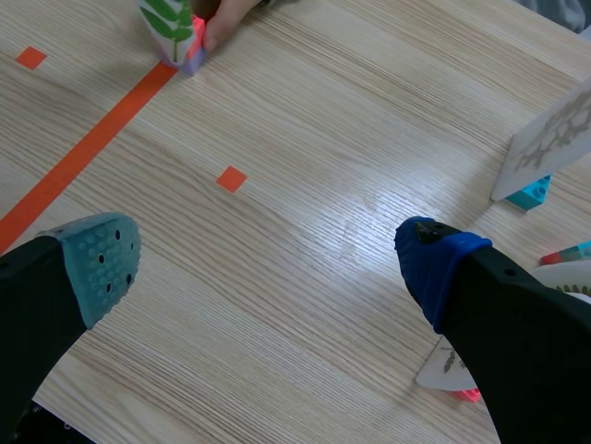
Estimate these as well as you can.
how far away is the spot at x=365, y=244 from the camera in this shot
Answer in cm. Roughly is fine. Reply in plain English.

The spot at x=365, y=244 sits 31 cm from the camera.

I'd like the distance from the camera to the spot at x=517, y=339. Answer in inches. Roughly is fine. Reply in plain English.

Relative to the camera, the spot at x=517, y=339 sits at a depth of 3 in.

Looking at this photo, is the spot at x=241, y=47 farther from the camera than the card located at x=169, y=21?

yes

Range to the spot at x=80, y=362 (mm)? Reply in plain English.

The spot at x=80, y=362 sits 249 mm from the camera.

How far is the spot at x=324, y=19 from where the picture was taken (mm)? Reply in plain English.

In camera coordinates, the spot at x=324, y=19 has a depth of 390 mm.

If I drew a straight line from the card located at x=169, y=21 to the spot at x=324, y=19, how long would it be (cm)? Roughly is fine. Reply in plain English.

The distance from the card located at x=169, y=21 to the spot at x=324, y=19 is 18 cm.

